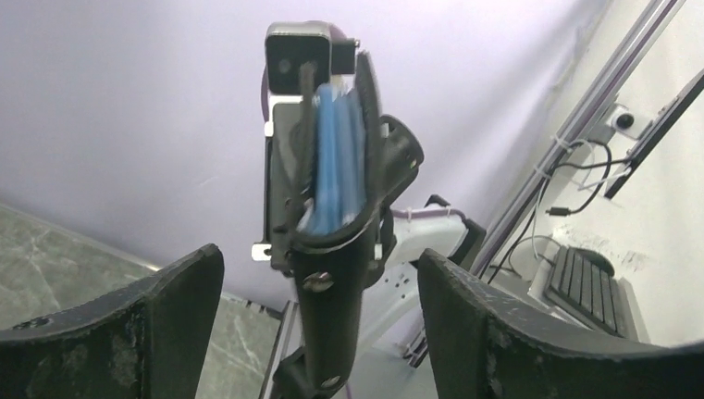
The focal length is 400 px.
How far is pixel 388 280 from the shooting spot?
578 millimetres

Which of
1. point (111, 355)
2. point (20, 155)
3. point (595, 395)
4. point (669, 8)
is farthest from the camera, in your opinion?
point (20, 155)

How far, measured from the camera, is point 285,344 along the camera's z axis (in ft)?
2.491

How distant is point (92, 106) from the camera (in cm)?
71.5

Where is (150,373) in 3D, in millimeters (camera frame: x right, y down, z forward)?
(-46, 40, 89)

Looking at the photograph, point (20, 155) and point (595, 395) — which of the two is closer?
point (595, 395)

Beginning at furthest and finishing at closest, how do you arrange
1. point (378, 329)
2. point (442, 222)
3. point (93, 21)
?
point (93, 21), point (378, 329), point (442, 222)

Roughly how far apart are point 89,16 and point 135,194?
0.325 m

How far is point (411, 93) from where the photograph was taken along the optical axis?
2.391 feet

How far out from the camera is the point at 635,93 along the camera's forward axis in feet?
2.501

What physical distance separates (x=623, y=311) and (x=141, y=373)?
2.627 feet

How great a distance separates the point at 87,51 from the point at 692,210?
1343 millimetres

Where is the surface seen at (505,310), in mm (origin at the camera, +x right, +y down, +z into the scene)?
(34, 24, 88)

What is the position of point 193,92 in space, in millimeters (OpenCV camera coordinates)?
(-282, -191, 702)

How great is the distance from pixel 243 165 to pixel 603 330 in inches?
25.38

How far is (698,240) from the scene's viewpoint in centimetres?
101.0

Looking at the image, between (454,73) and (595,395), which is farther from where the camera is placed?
(454,73)

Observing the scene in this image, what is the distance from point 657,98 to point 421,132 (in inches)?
17.61

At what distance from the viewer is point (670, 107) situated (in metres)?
0.565

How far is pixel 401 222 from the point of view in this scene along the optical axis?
0.480 m

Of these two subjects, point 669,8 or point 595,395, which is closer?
point 595,395

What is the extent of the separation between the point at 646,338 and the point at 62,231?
41.34 inches

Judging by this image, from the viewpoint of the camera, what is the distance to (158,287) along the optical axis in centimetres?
9.7
